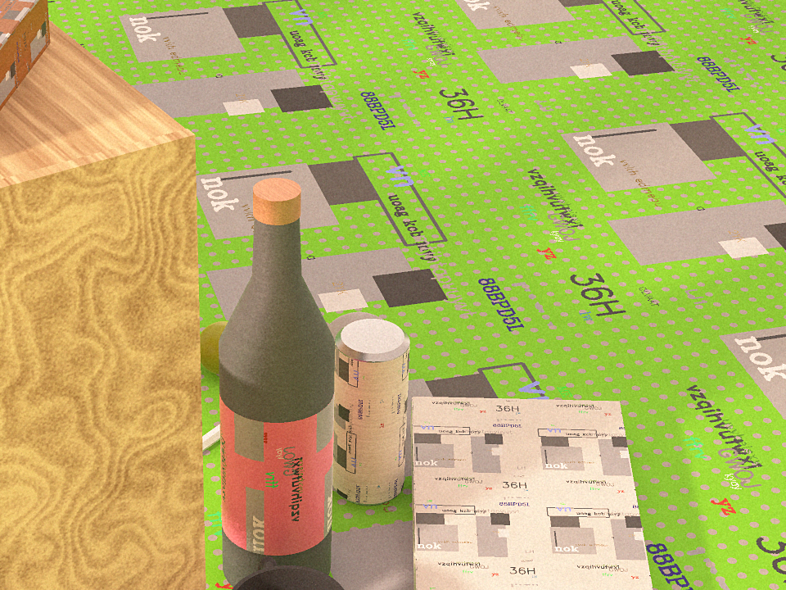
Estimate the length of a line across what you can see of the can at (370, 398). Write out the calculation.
Real size ≈ 13.9 cm
Opposite edges: (369, 505), (372, 319)
Size in the image = sqrt((372 - 369)^2 + (505 - 319)^2) = 186 px
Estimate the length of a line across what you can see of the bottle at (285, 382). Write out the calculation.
Real size ≈ 7.4 cm
Opposite edges: (219, 382), (333, 382)
Size in the image = 333 - 219 = 114 px
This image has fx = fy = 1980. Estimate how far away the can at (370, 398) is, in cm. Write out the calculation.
Depth = focal length * real size / size in the image = 1980 * 13.9 / 186 = 148.0 cm
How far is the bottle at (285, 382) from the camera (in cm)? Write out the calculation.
Depth = focal length * real size / size in the image = 1980 * 7.4 / 114 = 128.5 cm
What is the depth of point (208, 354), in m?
1.57
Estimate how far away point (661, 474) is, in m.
1.50
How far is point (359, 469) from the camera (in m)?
1.43
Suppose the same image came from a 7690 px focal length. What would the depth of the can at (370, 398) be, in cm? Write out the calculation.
Depth = focal length * real size / size in the image = 7690 * 13.9 / 186 = 574.7 cm
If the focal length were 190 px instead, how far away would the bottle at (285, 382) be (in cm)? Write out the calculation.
Depth = focal length * real size / size in the image = 190 * 7.4 / 114 = 12.3 cm
